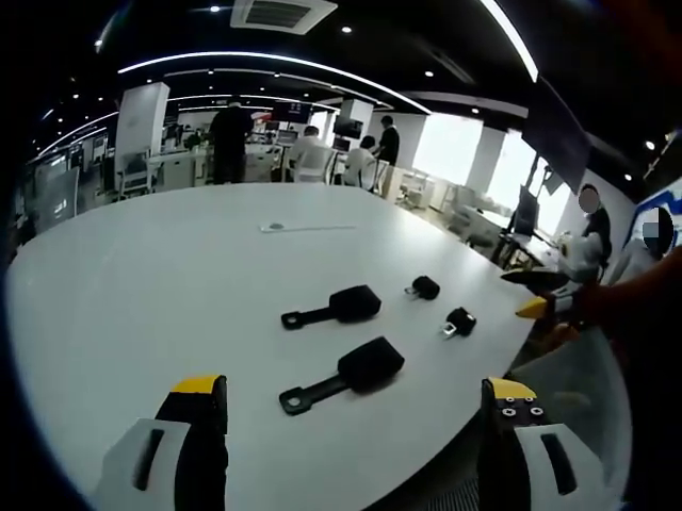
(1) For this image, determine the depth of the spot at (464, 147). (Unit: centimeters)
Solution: Approx. 397.5 centimeters
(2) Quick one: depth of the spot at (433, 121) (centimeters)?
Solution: Approx. 439.9 centimeters
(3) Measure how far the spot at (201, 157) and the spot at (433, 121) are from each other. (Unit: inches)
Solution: Approx. 198.3 inches
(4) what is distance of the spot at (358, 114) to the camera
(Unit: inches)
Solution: Approx. 201.7 inches
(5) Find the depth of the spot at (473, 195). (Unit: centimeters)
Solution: Approx. 230.3 centimeters
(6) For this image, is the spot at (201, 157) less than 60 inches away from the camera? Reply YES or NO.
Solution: NO
